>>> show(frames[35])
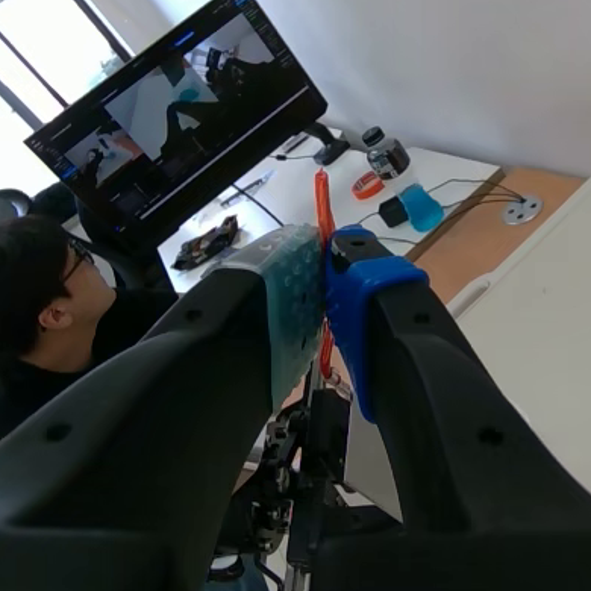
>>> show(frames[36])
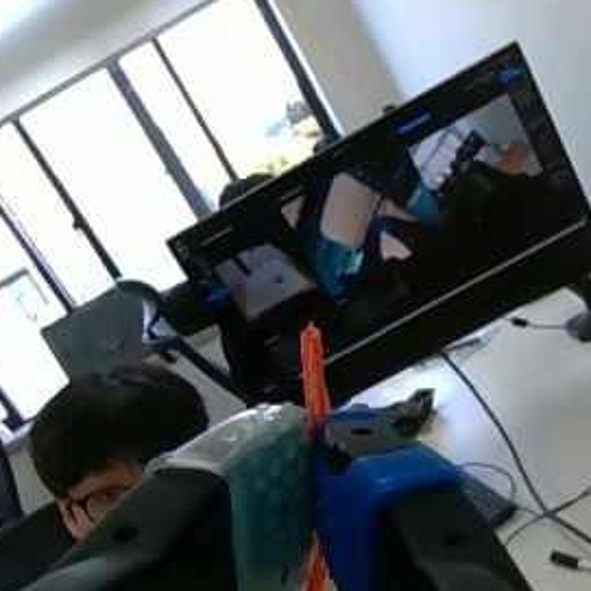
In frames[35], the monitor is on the left.
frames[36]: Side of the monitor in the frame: right.
